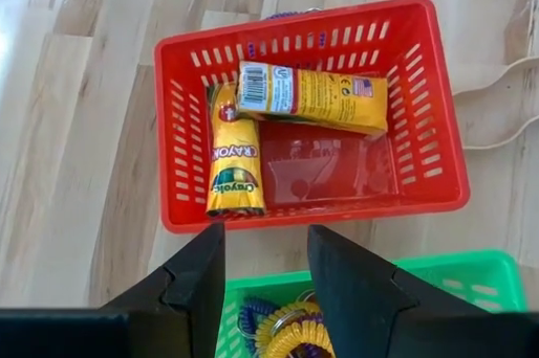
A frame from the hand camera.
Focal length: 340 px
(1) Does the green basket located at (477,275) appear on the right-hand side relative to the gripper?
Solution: yes
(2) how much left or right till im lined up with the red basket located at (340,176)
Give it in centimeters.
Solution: Probably 5.9 centimeters right.
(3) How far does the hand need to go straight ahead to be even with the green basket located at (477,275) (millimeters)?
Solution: The green basket located at (477,275) is 46 millimeters ahead.
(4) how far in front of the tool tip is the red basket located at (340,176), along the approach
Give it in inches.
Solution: 4.5 inches along the approach axis.
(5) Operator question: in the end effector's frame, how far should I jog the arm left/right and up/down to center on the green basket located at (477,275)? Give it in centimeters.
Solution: In the gripper's frame, pointing the fingers straight at the green basket located at (477,275) calls for a shift of 11.1 centimeters right and 4.4 centimeters down.
